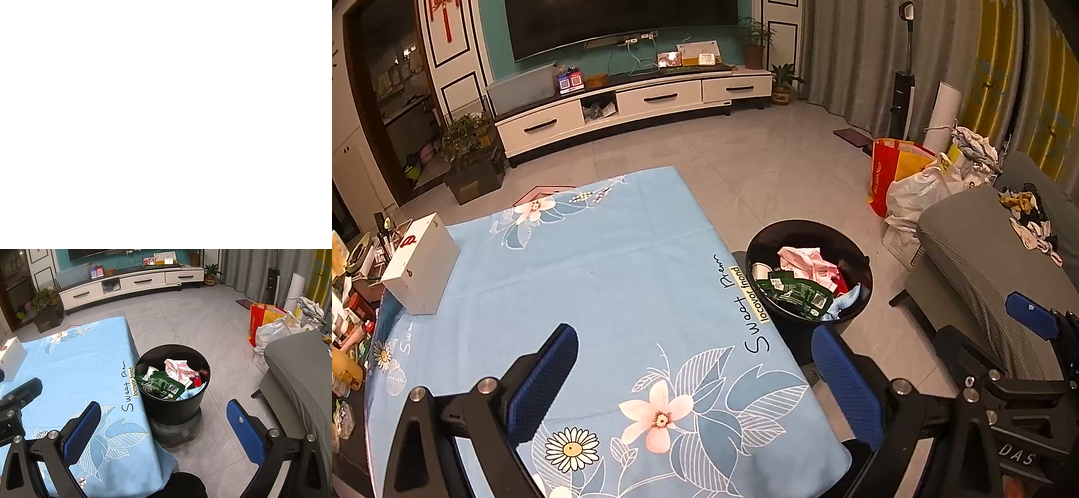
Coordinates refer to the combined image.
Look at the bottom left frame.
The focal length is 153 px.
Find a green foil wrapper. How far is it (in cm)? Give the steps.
Location: (160, 384)
Opposite edges: (145, 374), (178, 397)
Size in pixels = √((178 - 145)² + (397 - 374)²) = 40 px
True size ≈ 11.0 cm
Depth = focal length × true size / size in pixels = 153 × 11.0 / 40 = 42.1 cm
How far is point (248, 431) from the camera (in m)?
0.07
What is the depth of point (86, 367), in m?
0.46
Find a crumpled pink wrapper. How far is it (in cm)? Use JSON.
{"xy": [179, 368], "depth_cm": 48.2}
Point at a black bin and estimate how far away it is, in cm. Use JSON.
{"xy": [172, 410], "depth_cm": 39.1}
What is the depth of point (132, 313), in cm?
160.1
